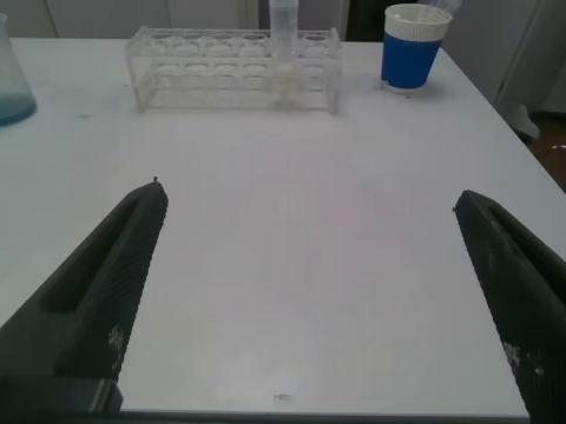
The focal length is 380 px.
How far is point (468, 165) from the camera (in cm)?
38.1
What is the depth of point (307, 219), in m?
0.32
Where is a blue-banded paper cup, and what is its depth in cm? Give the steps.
Pixel: (416, 24)
Edges: (383, 47), (436, 50)
Apparent size = √((436 - 383)² + (50 - 47)²) = 53 px
Physical size ≈ 6.2 cm
Distance = focal length · physical size / apparent size = 380 · 6.2 / 53 = 44.5 cm
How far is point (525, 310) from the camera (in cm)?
8.6
